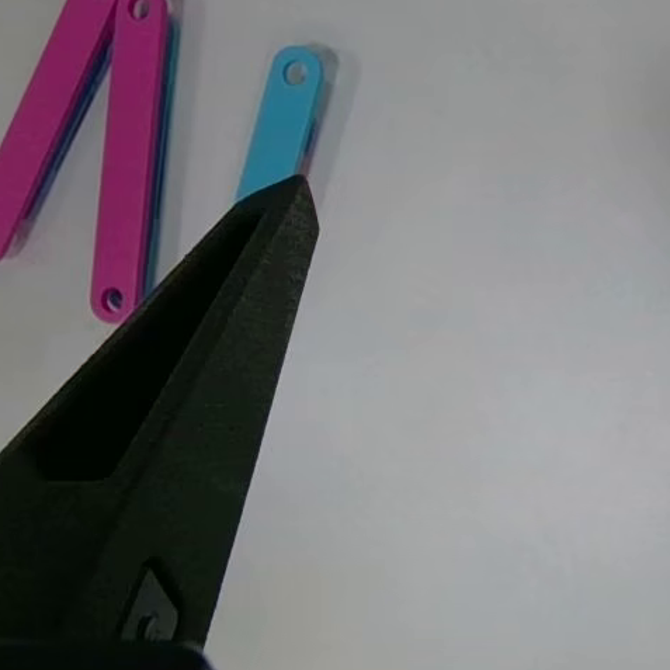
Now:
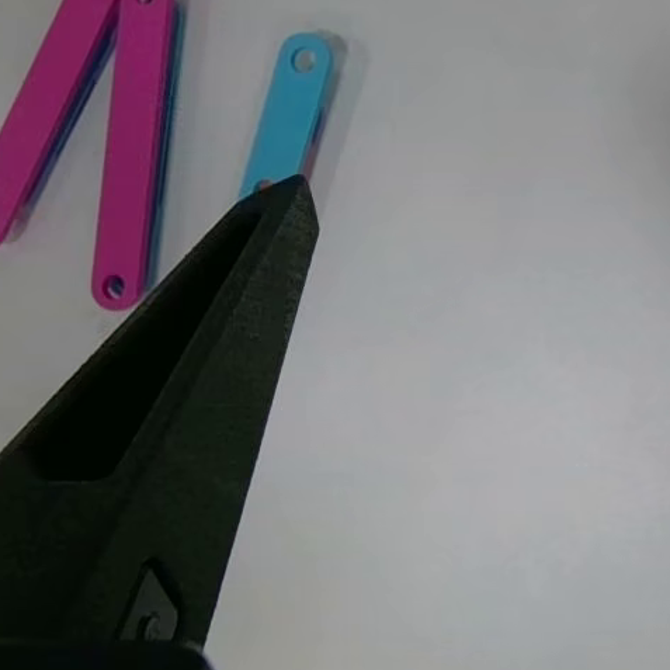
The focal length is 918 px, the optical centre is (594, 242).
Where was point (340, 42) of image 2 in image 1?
[331, 54]
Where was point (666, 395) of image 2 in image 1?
[658, 401]
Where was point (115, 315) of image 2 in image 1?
[114, 323]
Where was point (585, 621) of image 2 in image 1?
[580, 627]
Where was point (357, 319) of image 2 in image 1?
[351, 329]
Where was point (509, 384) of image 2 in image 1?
[502, 391]
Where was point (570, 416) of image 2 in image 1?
[564, 423]
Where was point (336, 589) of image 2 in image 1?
[334, 597]
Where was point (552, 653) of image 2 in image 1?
[548, 660]
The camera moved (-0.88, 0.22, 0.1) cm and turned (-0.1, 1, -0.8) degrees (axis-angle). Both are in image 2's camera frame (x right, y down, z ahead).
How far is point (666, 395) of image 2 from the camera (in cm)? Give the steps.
Match in image 1: (658, 401)
Lens distortion: small
Corrected for the turn = (658, 401) rotated by (0.1, -1, 0.8) degrees = (640, 400)
Disparity in x = 640 - 666 = -26 px
Pixels from centre = 640 - 594 = 46 px
Depth = (focal length · move right - pixels from centre · move ahead) / disparity = (918 · (-0.88) - 46 · 0.1) / (-26) = (-807.84 - 4.6) / (-26) = -812.44 / (-26) = 31.2 cm
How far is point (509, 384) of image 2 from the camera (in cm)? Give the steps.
Match in image 1: (502, 391)
Lens distortion: small
Corrected for the turn = (502, 391) rotated by (0.1, -1, 0.8) degrees = (484, 388)
Disparity in x = 484 - 509 = -25 px
Pixels from centre = 484 - 594 = -110 px
Depth = (focal length · move right - pixels from centre · move ahead) / disparity = (918 · (-0.88) - (-110) · 0.1) / (-25) = (-807.84 - (-11)) / (-25) = -796.84 / (-25) = 31.9 cm
